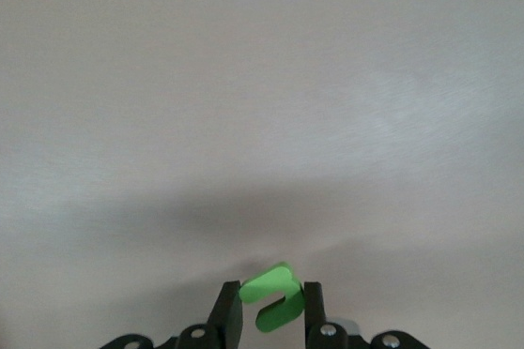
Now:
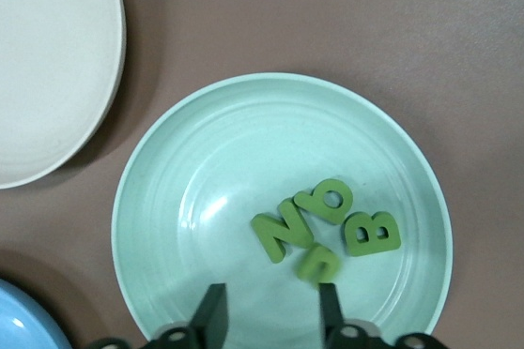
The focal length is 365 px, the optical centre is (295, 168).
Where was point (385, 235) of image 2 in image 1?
out of view
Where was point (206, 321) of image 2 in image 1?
on the gripper
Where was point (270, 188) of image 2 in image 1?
out of view
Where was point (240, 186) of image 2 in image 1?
out of view
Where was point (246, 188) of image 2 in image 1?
out of view
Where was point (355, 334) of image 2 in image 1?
on the gripper
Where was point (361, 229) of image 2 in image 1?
out of view
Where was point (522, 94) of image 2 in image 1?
[52, 346]
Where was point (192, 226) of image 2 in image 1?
out of view
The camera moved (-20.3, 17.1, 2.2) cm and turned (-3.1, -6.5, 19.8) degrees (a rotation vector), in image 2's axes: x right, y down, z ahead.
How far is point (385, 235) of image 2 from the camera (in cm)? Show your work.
Same point in image 1: out of view, so can't triangulate
Depth ≈ 21.3 cm
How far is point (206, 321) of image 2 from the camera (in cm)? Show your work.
Same point in image 1: it moves with the camera, so can't triangulate
Depth ≈ 12.5 cm
